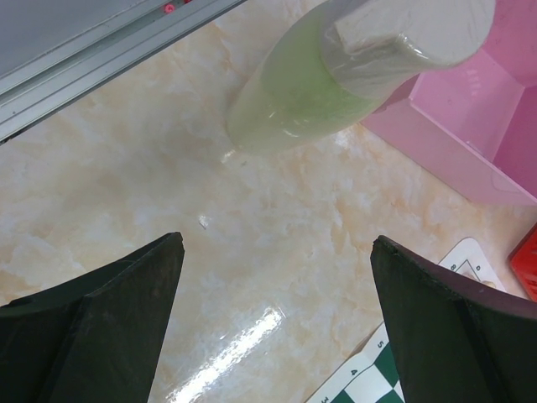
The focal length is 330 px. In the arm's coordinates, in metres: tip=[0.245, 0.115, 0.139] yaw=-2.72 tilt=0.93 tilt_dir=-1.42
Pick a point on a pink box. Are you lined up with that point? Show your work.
Pink box: at (463, 121)
Going straight down, the gripper lands at: (224, 227)
Gap right in the image ≈ 0.247 m
Gap up in the image ≈ 0.105 m
Image right, in the arm's axes = (cos(yaw), sin(yaw)) = (cos(-2.72), sin(-2.72)) = (-0.912, -0.409)
Image up, in the arm's axes = (-sin(yaw), cos(yaw)) = (0.409, -0.912)
Move = gap right × image right + gap up × image up = 0.247 × (-0.912, -0.409) + 0.105 × (0.409, -0.912) = (-0.182, -0.197) m
Goal = tip + move = (0.245, 0.115) + (-0.182, -0.197) = (0.063, -0.082) m
Distance to move = √((-0.182)² + (-0.197)²) = 0.268 m
Lined up (within 0.02 m)? 0.268 ≥ 0.02, so no
